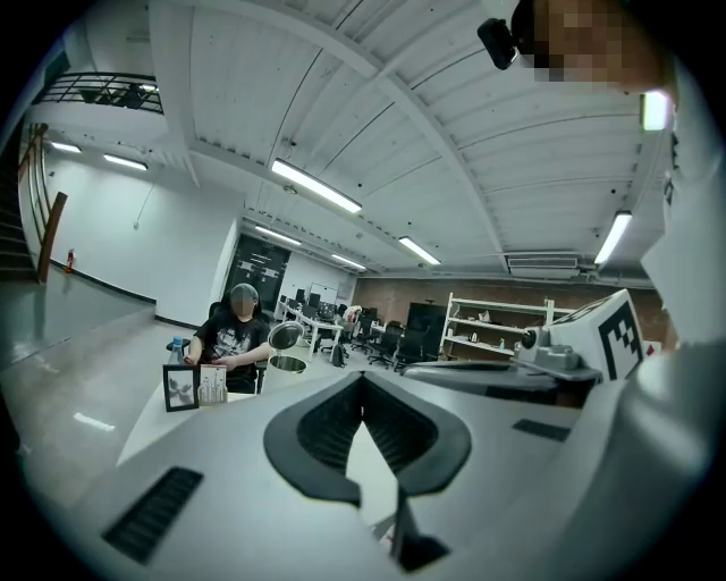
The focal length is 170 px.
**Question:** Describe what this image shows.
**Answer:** A fisheye view over a gripper with dark jaws shows a large indoor workspace with a person seated at a white table, desks and office chairs behind, and strip lights on a white ceiling.

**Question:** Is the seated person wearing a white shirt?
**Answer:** No, the shirt is black with a print on the front.

**Question:** which one closer to camera, the point at column 446, row 267 or the point at column 376, row 297? Answer in a sentence.
**Answer:** Pretty sure it's the point at column 446, row 267.

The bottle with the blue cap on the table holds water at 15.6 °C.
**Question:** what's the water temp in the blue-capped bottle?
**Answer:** The water in it is at 15.6 °C.

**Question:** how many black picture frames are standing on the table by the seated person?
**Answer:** Just one

**Question:** between the point at column 471, row 314 and the point at column 287, row 364 which is further from camera
Answer in a sentence.
**Answer:** The farther one is the point at column 471, row 314.

**Question:** Need depth of the point at column 486, row 198 from the camera. Tell me briefly.
**Answer:** About 1.75 meters from the camera.

**Question:** Which has the lower depth value, the point at column 295, row 283 or the point at column 389, row 146? Answer in a sentence.
**Answer:** The point at column 389, row 146 is the nearer one.

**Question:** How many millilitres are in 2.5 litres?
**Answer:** 2.5 litres is 2500 millilitres.

